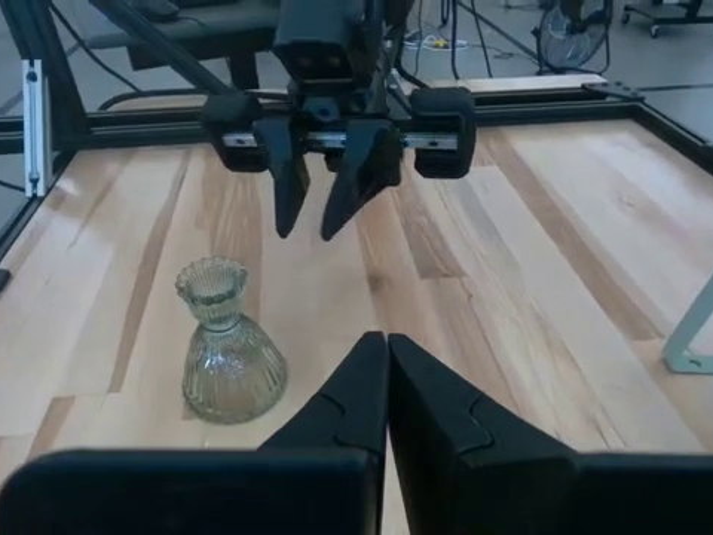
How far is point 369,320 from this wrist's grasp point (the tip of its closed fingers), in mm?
256

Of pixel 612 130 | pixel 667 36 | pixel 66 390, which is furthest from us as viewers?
pixel 667 36

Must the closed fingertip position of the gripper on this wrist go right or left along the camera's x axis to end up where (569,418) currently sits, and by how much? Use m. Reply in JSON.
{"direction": "right", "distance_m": 0.124}

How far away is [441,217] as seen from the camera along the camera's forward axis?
47.5 centimetres

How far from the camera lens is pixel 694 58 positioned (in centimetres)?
375.0

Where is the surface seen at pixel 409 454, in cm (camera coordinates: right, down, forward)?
(0.9, 3.1, 8.1)

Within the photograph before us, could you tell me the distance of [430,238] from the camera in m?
0.45

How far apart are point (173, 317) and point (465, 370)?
218 millimetres

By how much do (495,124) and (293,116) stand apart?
16.09 inches

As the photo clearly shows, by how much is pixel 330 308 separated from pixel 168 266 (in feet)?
0.49

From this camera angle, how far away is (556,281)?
0.40 m

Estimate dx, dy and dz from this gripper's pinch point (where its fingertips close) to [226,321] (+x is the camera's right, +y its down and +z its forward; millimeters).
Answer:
(-81, 12, 166)

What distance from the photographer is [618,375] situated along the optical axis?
1.076ft

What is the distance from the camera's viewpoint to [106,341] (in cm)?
34.4

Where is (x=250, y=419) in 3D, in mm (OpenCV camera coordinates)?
(-66, 94, 297)

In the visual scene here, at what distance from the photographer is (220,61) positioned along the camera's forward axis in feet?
2.81

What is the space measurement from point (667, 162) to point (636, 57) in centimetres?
394.0

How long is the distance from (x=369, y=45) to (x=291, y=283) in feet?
0.61

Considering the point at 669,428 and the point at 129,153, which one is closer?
the point at 669,428

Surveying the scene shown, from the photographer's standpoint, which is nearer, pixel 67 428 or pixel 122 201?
pixel 67 428

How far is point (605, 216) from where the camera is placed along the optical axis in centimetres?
48.0

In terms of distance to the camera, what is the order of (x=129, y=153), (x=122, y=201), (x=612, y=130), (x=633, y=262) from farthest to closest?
(x=612, y=130) → (x=129, y=153) → (x=122, y=201) → (x=633, y=262)

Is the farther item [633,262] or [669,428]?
[633,262]

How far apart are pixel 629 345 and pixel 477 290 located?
0.369ft

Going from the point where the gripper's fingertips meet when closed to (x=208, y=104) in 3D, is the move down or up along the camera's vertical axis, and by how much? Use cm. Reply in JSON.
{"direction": "up", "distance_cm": 13.5}

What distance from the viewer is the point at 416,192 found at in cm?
51.0

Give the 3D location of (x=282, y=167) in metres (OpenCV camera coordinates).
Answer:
(-0.046, -0.063, 0.305)
